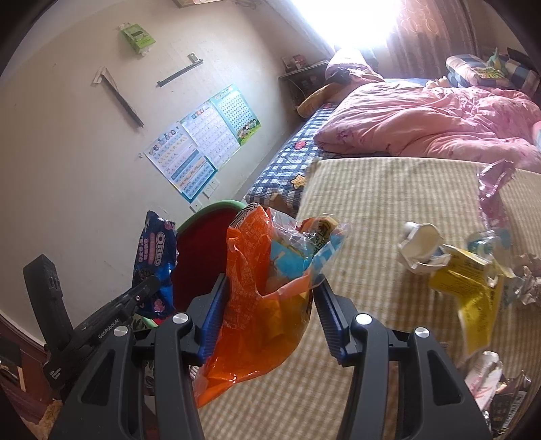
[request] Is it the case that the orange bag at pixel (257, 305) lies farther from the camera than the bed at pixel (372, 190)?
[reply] no
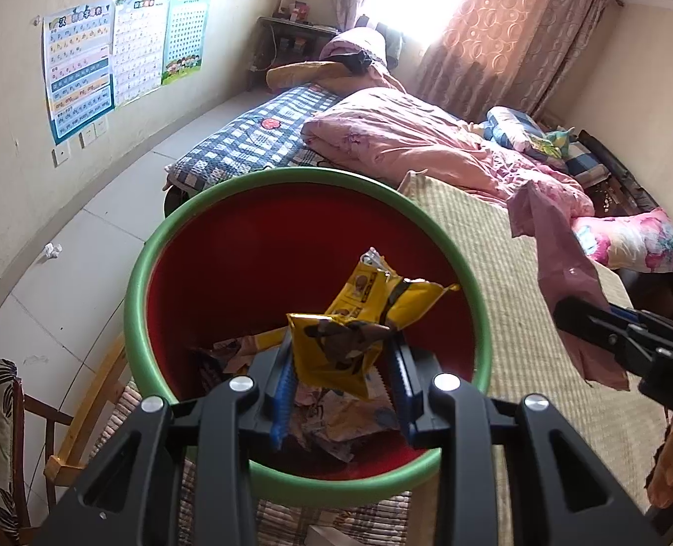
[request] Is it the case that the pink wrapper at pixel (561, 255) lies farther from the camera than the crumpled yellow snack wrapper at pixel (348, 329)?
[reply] yes
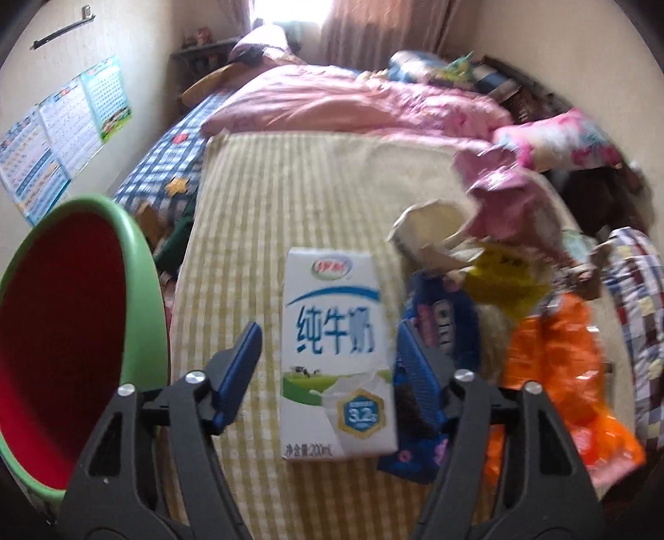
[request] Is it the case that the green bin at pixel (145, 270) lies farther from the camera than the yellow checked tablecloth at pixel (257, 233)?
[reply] no
